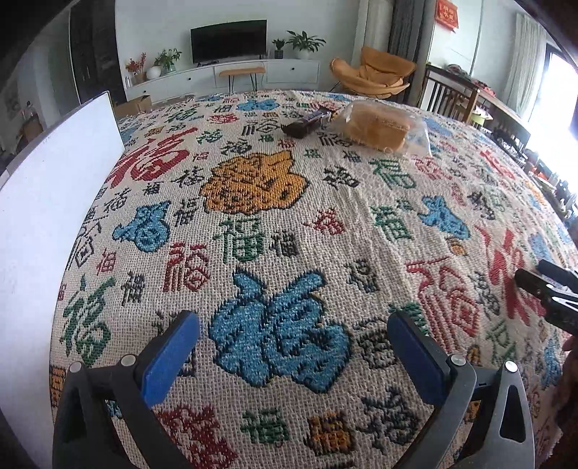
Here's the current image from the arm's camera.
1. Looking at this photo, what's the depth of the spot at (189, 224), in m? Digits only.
0.154
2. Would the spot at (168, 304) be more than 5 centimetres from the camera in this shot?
yes
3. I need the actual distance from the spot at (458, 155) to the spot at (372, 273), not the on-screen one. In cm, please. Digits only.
31.8
